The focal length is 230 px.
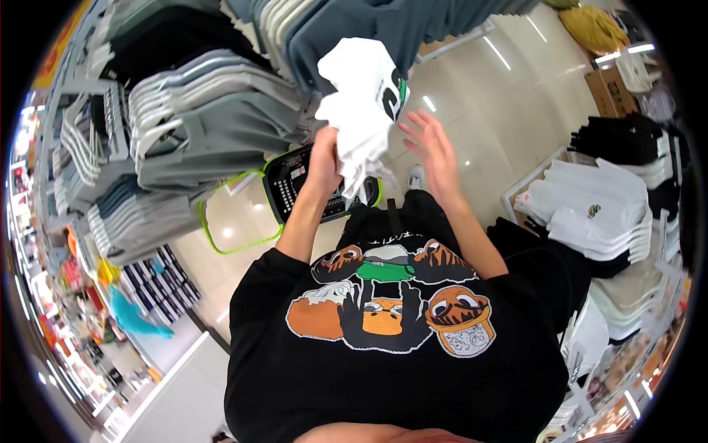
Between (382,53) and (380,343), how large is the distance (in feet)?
1.458

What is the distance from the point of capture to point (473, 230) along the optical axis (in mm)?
349

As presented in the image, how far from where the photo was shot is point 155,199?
1.887 ft

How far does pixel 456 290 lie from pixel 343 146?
248 millimetres

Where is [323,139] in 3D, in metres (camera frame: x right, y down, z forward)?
(-0.037, -0.109, 0.290)

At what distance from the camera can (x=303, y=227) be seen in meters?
0.373

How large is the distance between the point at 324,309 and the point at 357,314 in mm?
46

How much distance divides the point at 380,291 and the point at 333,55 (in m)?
0.400

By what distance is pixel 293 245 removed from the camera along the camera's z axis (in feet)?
1.249

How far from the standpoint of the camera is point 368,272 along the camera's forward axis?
0.341 m

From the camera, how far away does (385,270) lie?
1.137 feet

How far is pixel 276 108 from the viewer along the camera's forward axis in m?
0.533

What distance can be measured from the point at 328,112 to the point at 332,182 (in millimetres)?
113

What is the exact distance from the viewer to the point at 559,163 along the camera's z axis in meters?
0.830

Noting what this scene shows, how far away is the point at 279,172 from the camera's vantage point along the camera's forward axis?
3.429 ft

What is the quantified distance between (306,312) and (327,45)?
20.68 inches

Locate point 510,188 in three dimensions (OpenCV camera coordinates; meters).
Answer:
(1.121, -0.233, 1.296)

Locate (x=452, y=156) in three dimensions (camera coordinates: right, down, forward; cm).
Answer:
(16.2, -10.3, 32.8)
